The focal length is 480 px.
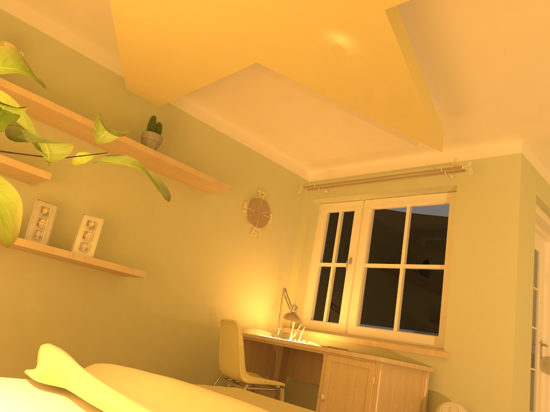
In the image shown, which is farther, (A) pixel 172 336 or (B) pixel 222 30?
(A) pixel 172 336

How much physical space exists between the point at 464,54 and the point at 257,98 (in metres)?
1.51

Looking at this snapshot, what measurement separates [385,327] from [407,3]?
252 cm

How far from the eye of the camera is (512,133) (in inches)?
134

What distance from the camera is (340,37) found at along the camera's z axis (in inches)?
91.7

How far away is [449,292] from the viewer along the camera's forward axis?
3.46 meters

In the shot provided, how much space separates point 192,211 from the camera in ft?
12.4

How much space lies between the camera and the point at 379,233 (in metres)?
4.23

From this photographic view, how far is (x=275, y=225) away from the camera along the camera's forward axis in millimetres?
4434

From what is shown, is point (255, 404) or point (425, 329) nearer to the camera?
point (255, 404)

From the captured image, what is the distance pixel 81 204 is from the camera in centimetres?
315

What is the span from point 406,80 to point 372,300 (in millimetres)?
2104

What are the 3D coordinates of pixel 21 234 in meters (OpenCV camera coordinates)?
(-1.53, 0.17, 2.88)

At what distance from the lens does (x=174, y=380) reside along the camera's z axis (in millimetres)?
1680

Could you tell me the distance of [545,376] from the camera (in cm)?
396

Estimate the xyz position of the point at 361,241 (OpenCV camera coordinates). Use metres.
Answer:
(0.78, 0.32, 4.31)

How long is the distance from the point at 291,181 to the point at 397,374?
7.05 ft

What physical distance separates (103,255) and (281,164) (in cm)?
193

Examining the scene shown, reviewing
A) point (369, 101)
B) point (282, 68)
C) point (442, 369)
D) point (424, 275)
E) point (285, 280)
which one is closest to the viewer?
point (282, 68)

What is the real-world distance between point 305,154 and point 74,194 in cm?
210

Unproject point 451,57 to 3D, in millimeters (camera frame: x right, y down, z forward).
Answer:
(1007, -845, 2710)

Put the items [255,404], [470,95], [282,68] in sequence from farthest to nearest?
[470,95] → [282,68] → [255,404]

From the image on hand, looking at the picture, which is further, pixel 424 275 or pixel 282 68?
pixel 424 275
